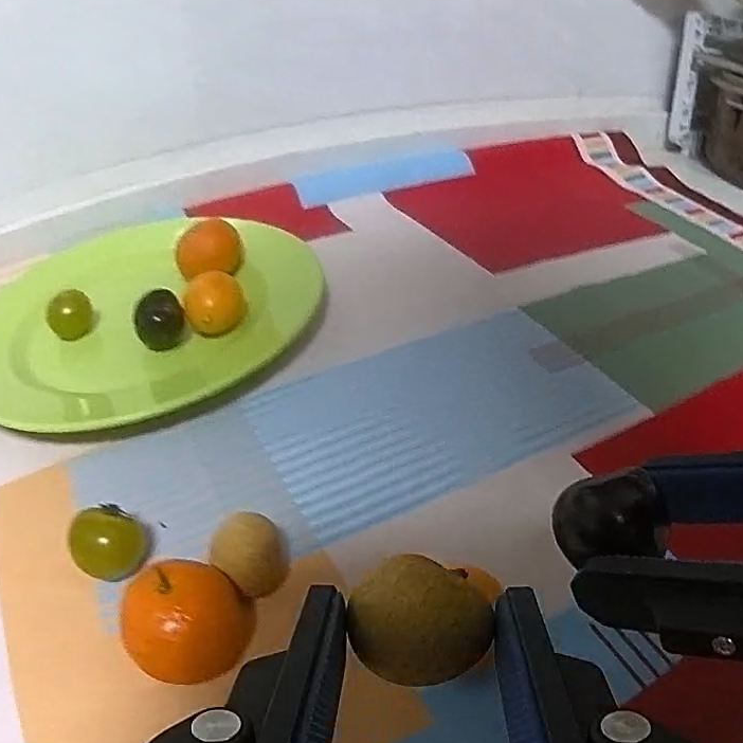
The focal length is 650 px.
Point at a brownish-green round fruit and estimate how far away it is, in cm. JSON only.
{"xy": [419, 619], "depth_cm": 11.1}
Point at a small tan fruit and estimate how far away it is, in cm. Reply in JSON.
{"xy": [250, 554], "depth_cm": 20.5}
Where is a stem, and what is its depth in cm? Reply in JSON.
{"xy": [164, 583], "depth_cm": 17.9}
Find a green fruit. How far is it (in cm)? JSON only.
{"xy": [107, 540], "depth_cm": 20.8}
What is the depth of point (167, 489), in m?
0.255
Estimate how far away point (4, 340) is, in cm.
31.6
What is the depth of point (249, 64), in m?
0.406
